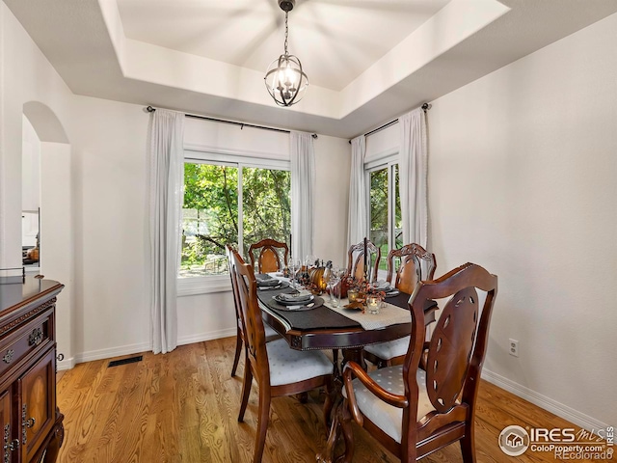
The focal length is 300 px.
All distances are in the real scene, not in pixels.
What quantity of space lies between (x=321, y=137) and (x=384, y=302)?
9.52 feet

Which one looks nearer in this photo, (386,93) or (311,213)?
(386,93)

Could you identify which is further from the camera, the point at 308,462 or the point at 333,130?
the point at 333,130

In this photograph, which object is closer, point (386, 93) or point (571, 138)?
point (571, 138)

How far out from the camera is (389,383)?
1.48 meters

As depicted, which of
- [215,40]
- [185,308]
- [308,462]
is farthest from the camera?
[185,308]

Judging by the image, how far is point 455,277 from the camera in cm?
108

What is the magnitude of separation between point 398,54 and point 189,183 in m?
2.57

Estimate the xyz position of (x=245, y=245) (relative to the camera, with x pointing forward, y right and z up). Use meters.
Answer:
(3.81, -0.80, -0.18)

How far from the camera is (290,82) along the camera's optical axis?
219cm

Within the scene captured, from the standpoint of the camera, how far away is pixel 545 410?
2170mm

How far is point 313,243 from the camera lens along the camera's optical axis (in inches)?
161

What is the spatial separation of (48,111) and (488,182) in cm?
370

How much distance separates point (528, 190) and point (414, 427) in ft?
6.67

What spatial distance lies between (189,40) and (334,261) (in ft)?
10.0

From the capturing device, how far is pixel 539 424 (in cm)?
201

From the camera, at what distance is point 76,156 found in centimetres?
293

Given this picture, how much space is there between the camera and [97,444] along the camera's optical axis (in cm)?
181

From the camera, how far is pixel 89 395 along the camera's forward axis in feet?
7.64

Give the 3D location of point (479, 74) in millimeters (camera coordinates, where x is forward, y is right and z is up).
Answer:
(2584, 1474, 1350)

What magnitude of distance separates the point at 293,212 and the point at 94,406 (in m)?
2.70

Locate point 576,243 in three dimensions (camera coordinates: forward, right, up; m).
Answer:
(2.04, 1.82, -0.08)

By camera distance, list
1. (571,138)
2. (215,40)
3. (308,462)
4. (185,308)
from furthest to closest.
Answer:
(185,308) > (215,40) > (571,138) > (308,462)
